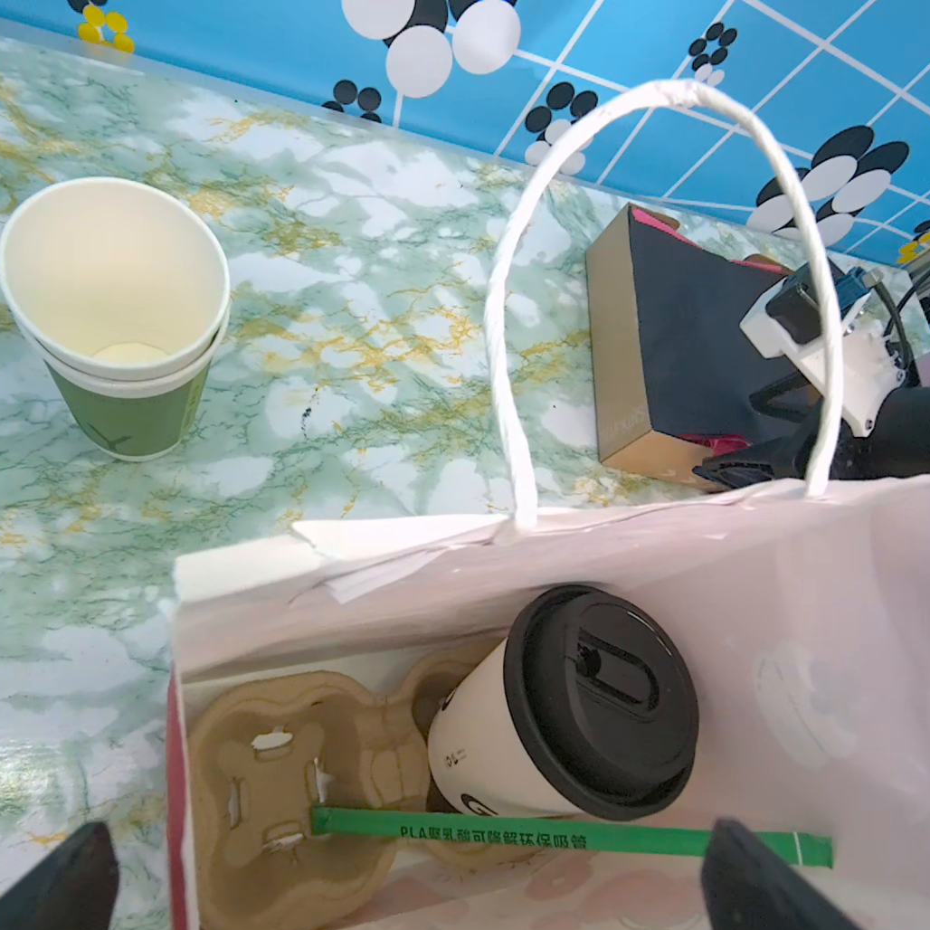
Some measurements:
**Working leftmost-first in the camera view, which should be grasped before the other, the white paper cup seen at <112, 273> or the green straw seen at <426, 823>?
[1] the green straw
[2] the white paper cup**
2

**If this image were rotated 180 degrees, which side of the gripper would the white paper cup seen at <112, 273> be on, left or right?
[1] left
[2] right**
2

